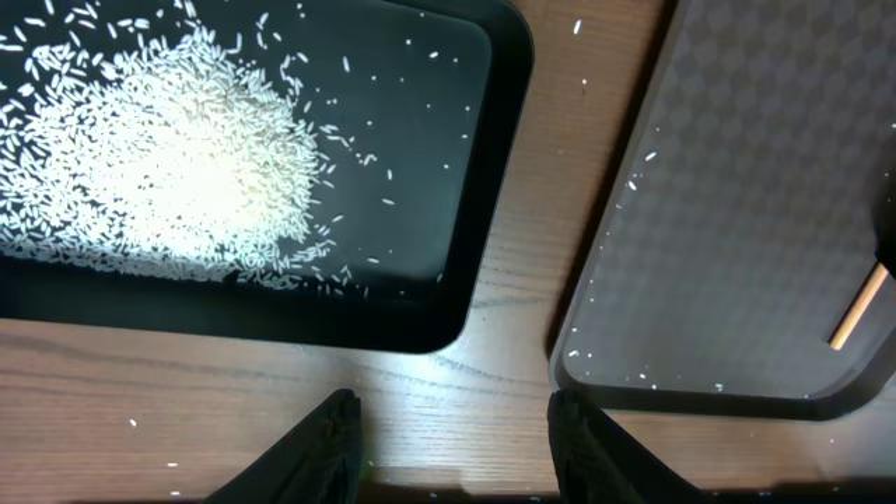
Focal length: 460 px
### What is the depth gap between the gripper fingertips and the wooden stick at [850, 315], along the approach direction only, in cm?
22.0 cm.

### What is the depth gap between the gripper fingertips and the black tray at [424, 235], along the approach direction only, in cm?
17.8 cm.

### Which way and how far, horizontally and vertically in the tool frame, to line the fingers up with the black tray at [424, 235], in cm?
Left 1.5 cm, down 3.9 cm.

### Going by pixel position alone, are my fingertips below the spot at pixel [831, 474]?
No.

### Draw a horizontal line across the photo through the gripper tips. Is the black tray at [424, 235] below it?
No.

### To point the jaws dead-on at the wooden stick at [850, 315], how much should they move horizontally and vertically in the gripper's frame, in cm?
Right 30.7 cm, down 12.4 cm.

